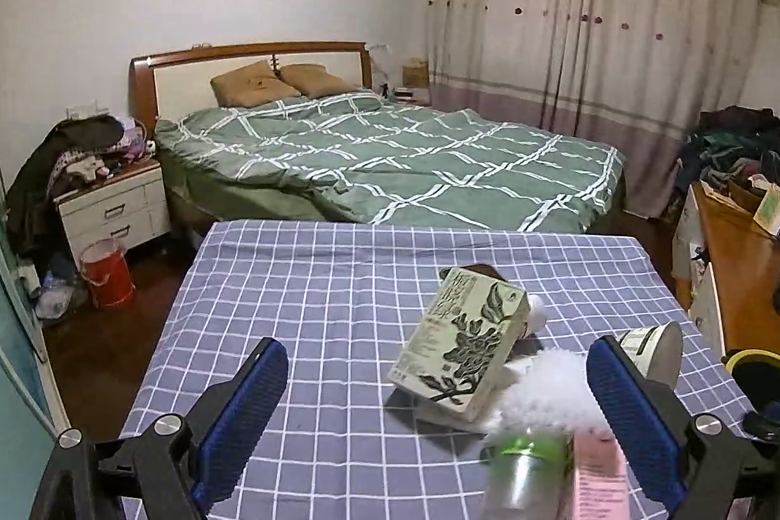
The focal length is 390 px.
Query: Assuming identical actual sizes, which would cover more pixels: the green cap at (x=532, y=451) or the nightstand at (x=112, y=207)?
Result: the green cap
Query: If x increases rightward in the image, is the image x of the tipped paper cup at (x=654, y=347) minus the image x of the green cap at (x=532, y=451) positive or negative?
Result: positive
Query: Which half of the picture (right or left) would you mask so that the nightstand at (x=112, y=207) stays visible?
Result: right
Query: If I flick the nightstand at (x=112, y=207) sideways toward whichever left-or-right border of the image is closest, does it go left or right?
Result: left
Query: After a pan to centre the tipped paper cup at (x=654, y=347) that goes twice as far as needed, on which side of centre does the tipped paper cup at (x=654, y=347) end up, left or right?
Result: left
